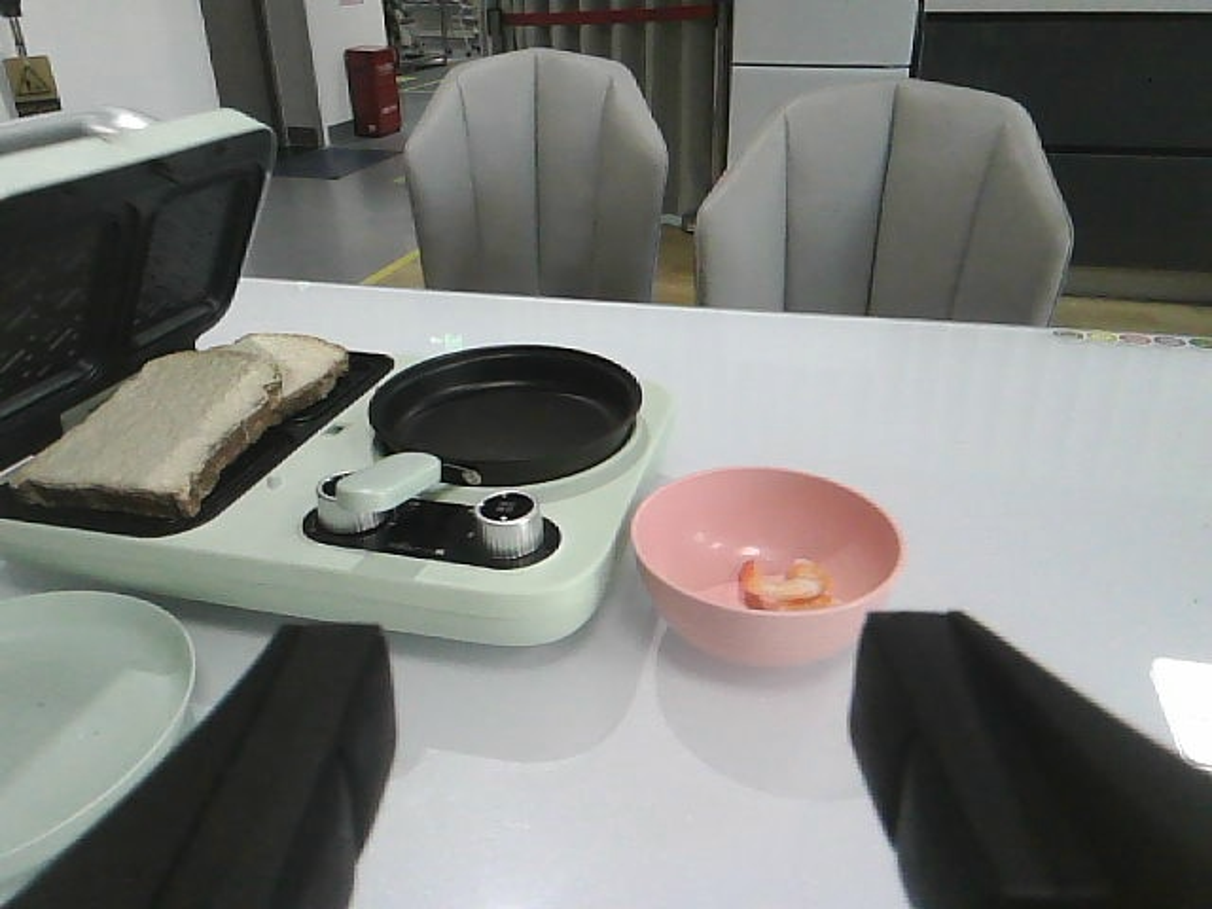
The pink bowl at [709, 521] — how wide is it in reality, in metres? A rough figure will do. 0.12 metres.
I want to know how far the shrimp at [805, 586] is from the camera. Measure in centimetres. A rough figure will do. 47 centimetres.
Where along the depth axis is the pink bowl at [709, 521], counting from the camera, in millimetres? 510 millimetres.
